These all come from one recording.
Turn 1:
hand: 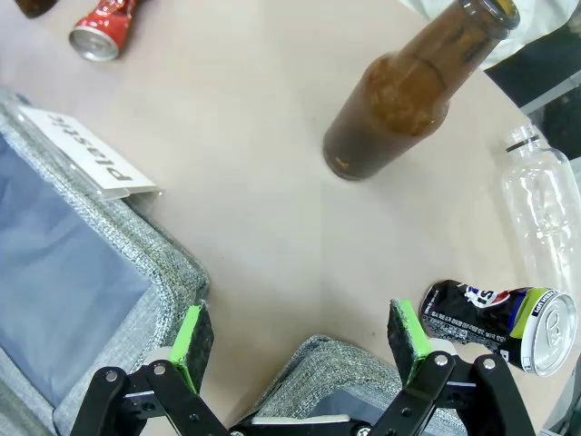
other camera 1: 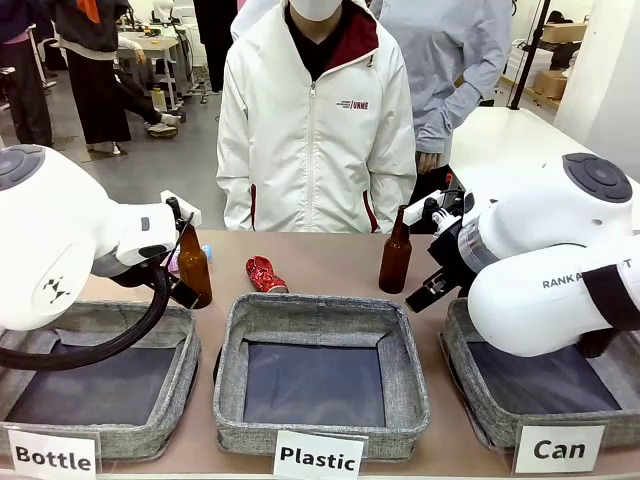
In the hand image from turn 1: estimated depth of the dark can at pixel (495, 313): 7.3 inches
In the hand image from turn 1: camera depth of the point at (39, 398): 7.9 inches
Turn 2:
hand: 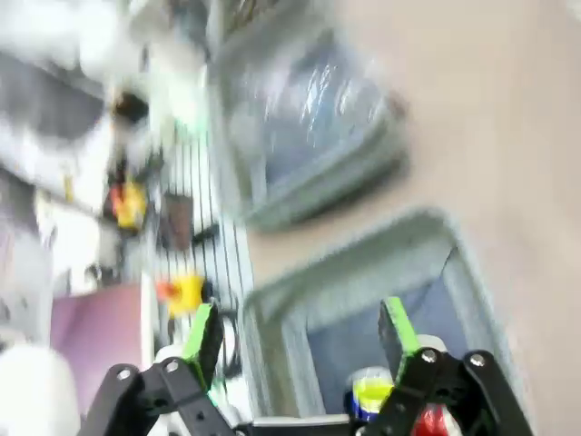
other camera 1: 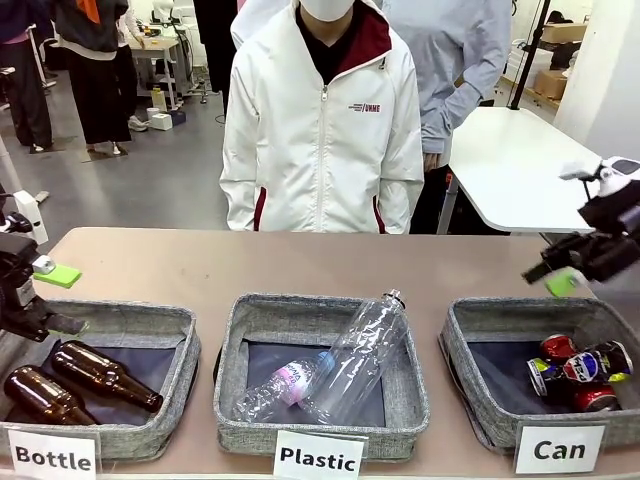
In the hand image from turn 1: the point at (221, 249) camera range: 9.9 inches
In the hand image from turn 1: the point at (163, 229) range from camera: 9.7 inches
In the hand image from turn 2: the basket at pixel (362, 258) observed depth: 12.6 inches
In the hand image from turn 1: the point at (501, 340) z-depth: 6.7 inches
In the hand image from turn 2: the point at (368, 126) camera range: 11.3 inches
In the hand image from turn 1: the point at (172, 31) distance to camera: 10.6 inches
